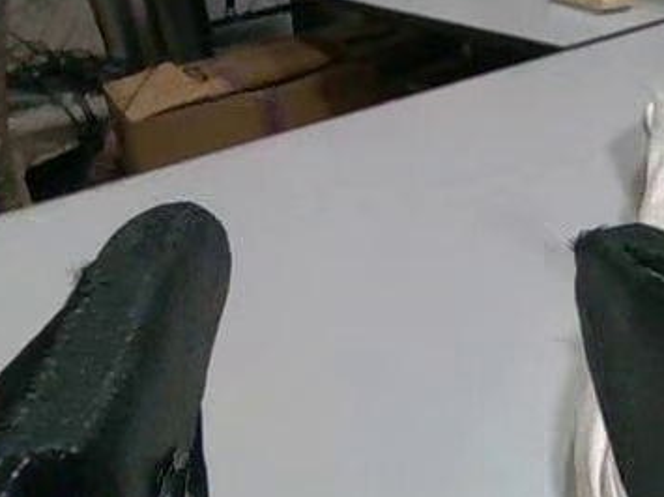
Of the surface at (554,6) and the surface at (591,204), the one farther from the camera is the surface at (554,6).
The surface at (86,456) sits 2.4 inches from the camera.
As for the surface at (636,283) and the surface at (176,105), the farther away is the surface at (176,105).
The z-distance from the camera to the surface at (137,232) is 3.6 inches.
